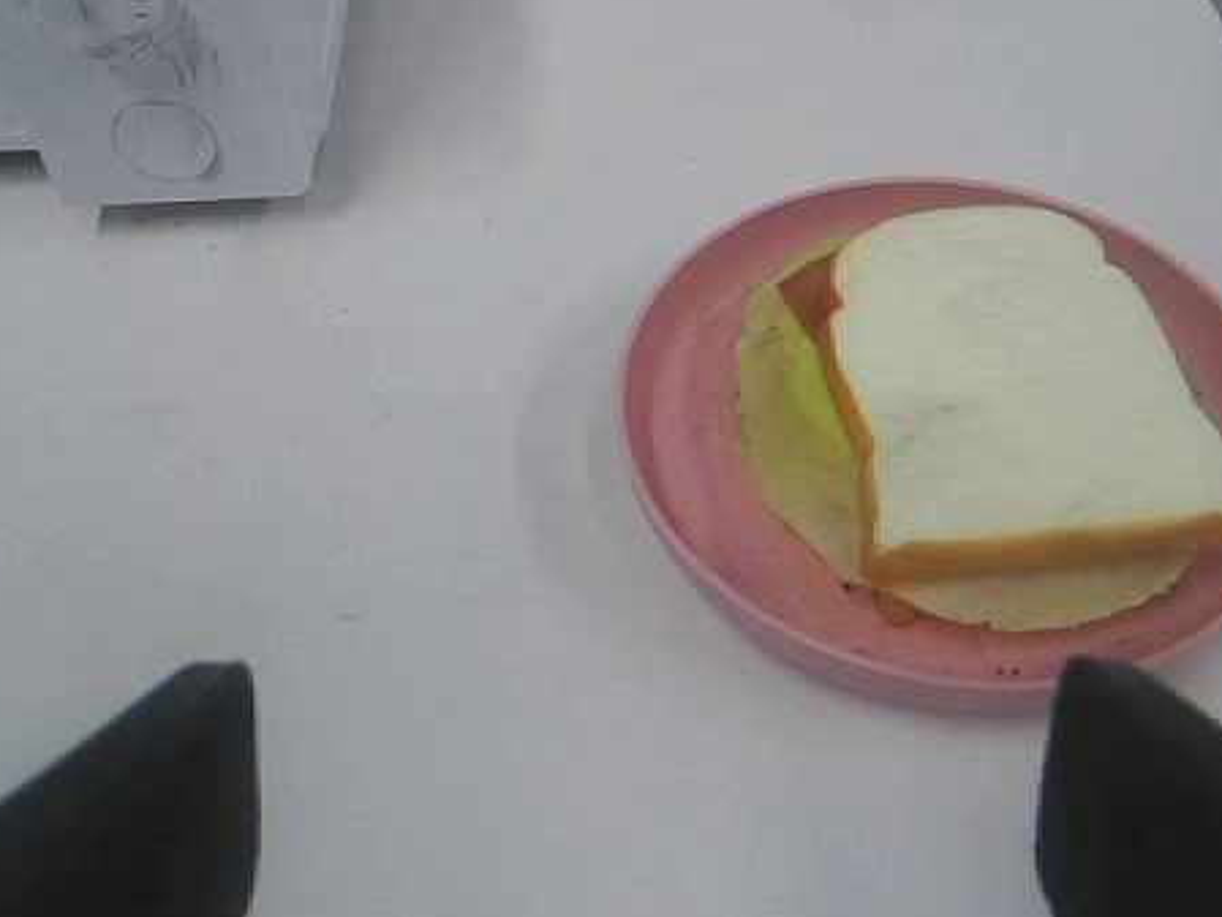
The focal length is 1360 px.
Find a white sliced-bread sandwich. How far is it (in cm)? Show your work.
Pixel: (1030, 431)
Edges: (852, 444), (1171, 351)
Apparent size = sqrt((1171 - 852)^2 + (444 - 351)^2) = 332 px
Actual size ≈ 10.4 cm
Depth = focal length * actual size / apparent size = 1360 * 10.4 / 332 = 42.6 cm
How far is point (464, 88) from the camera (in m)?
0.587
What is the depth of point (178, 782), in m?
0.099
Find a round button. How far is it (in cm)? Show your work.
Pixel: (167, 137)
Edges: (112, 140), (216, 140)
Apparent size = 216 - 112 = 104 px
Actual size ≈ 3.6 cm
Depth = focal length * actual size / apparent size = 1360 * 3.6 / 104 = 47.1 cm
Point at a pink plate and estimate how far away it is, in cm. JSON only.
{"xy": [703, 504], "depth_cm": 43.6}
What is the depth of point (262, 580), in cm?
42.8
